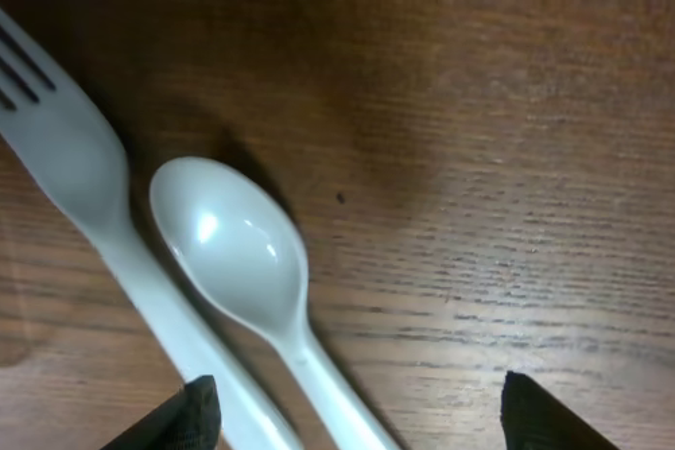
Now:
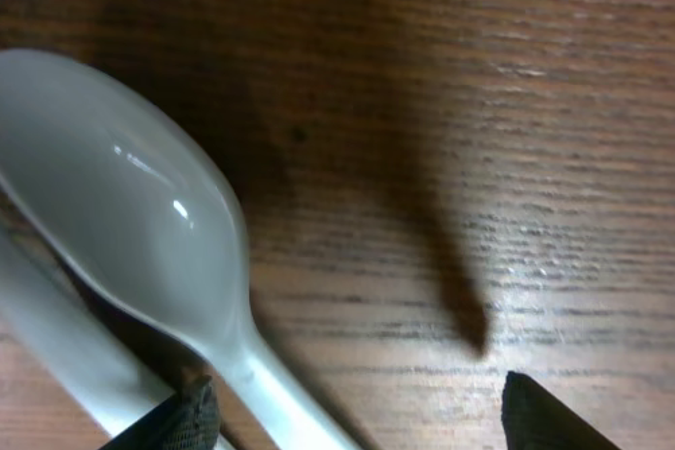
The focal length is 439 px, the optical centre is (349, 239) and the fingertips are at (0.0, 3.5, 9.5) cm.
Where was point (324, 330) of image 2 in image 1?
[355, 332]
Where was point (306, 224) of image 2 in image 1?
[345, 256]
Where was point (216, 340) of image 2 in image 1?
[282, 335]
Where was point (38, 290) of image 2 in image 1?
[170, 297]
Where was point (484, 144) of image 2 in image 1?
[466, 205]
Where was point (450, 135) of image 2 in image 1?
[443, 199]
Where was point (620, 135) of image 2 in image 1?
[559, 200]
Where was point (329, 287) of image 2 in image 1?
[359, 300]
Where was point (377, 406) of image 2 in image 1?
[393, 391]
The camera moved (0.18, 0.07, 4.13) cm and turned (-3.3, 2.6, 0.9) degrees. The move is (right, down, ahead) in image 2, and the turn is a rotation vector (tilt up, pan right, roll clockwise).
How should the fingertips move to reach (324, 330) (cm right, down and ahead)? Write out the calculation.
In image 1: (355, 332)
Lens distortion: small
With the camera's turn undone = (355, 332) rotated by (3.3, -2.6, -0.9) degrees = (336, 306)
Parallax in y = 306 - 330 = -24 px
Pixels from centre = 306 - 239 = 67 px
Depth = (focal length × move down - pixels from centre × move ahead) / parallax = (439 × 0.07 - 67 × 4.13) / (-24) = (30.73 - 276.71) / (-24) = -245.98 / (-24) = 10.2 cm
Right of the camera = (x - centre x) × depth / focal length = (324 - 349) × 10.2 / 439 = -0.6 cm
Down from the camera = (y - centre y) × depth / focal length = (330 - 239) × 10.2 / 439 = 2.1 cm
Offset = (right, down, depth) - fingertips = (-0.6, 2.1, 10.2) - (0.0, 3.5, 9.5) = (-0.6, -1.4, 0.7) cm
Is that point where the fingertips would close? maybe
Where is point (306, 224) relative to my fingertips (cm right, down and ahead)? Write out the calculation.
In image 1: (345, 256)
Lens distortion: small
With the camera's turn undone = (345, 256) rotated by (3.3, -2.6, -0.9) degrees = (325, 231)
Parallax in x = 325 - 306 = 19 px
Pixels from centre = 325 - 349 = -24 px
Depth = (focal length × move right - pixels from centre × move ahead) / parallax = (439 × 0.18 - (-24) × 4.13) / 19 = (79.02 - (-99.12)) / 19 = 178.14 / 19 = 9.4 cm
Right of the camera = (x - centre x) × depth / focal length = (306 - 349) × 9.4 / 439 = -0.9 cm
Down from the camera = (y - centre y) × depth / focal length = (224 - 239) × 9.4 / 439 = -0.3 cm
Offset = (right, down, depth) - fingertips = (-0.9, -0.3, 9.4) - (0.0, 3.5, 9.5) = (-0.9, -3.8, -0.1) cm
Is that point where the fingertips would close? no
